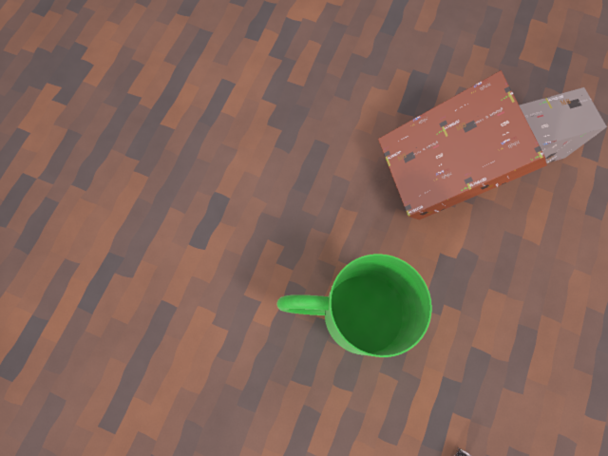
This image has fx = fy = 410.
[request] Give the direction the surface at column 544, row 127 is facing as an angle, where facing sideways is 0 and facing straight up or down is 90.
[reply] 90°
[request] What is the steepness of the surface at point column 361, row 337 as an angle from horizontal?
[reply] 0°
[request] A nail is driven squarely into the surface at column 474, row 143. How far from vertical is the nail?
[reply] 34°
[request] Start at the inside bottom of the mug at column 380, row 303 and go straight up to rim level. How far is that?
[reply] 84mm
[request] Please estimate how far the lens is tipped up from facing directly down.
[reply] 16°
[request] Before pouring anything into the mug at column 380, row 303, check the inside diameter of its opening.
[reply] 68mm
